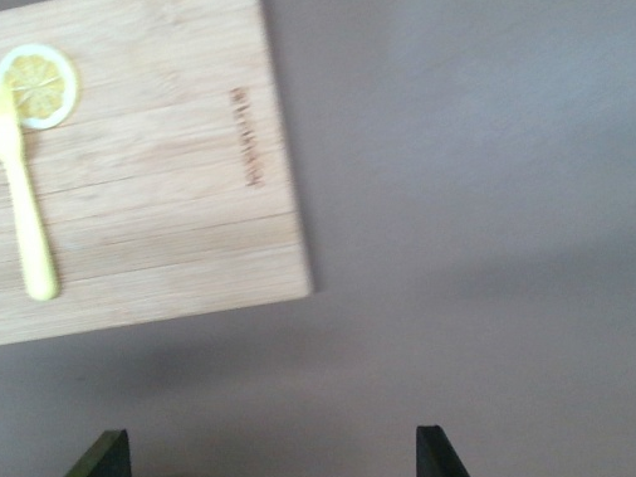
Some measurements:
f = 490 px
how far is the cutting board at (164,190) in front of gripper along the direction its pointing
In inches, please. 7.6 inches.
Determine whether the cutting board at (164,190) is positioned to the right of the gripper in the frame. No.
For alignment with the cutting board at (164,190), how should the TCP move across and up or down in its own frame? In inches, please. Left: 3.5 inches and up: 3.3 inches.
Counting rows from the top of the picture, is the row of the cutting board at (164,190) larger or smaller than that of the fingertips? Smaller.
